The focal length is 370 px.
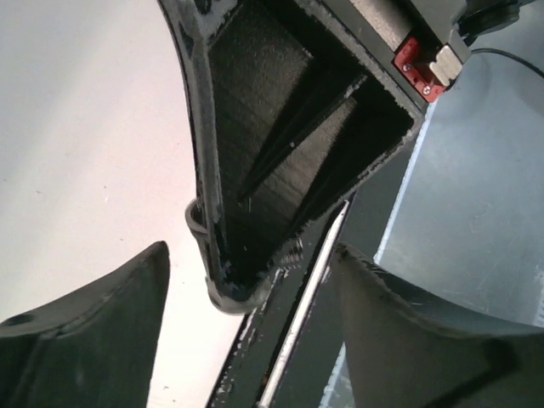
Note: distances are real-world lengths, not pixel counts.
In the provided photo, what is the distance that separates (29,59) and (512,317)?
669 millimetres

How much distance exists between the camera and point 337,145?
11.4 cm

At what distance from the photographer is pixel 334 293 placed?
0.396 meters

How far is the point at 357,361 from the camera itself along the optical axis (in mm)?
111

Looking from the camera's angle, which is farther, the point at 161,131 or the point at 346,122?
the point at 161,131

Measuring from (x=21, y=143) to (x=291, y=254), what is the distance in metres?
0.247

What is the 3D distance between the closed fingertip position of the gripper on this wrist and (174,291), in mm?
197

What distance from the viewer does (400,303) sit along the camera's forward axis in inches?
3.37

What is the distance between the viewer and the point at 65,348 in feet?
0.209

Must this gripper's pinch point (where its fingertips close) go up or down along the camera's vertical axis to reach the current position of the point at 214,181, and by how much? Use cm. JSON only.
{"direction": "up", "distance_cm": 2.5}

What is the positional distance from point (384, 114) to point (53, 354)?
9.7 cm

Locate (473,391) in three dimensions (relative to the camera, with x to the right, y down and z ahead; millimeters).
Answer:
(32, 30, 59)

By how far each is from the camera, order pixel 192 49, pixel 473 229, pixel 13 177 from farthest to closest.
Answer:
pixel 473 229 → pixel 13 177 → pixel 192 49

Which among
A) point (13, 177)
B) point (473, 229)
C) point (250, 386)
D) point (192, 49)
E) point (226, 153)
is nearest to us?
point (192, 49)

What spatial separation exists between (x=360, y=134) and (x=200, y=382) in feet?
0.989

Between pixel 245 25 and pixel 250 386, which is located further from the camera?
pixel 250 386

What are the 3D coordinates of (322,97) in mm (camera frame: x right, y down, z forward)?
(14, -30, 102)

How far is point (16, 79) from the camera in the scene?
265 mm

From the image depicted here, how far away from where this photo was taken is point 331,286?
394 millimetres

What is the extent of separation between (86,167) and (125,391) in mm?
237

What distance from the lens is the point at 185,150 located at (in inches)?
12.84

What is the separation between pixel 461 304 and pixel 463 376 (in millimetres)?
503

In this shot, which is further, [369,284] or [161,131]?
[161,131]

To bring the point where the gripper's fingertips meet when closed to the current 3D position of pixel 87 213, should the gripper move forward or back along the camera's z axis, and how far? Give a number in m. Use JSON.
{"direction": "forward", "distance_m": 0.139}

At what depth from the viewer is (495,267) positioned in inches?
20.90

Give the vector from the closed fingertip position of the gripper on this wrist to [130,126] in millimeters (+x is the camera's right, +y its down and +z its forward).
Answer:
(-111, -84, 155)

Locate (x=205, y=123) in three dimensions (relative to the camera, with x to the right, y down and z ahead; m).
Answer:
(-0.017, -0.021, 0.093)
